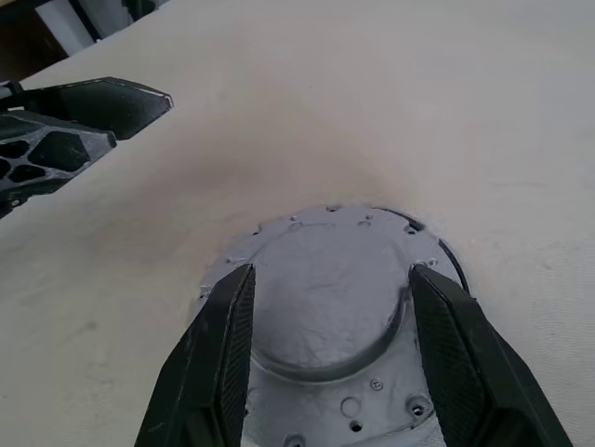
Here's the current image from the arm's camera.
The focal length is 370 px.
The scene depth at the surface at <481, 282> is 145 millimetres.
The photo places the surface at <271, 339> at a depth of 106 millimetres.
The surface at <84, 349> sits 178 millimetres from the camera.
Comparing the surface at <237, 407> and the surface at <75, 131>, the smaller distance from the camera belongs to the surface at <237, 407>.
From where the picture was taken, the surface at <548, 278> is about 138 millimetres away.
